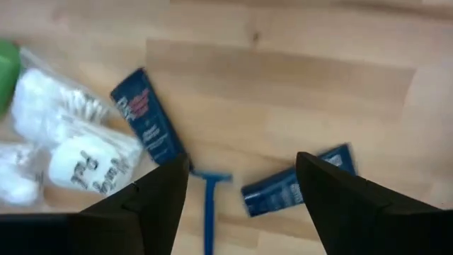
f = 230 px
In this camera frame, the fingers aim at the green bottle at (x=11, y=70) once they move up.
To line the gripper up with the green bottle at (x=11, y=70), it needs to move 20.9 cm to the left.
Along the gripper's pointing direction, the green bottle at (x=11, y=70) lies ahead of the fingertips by 12.0 cm.
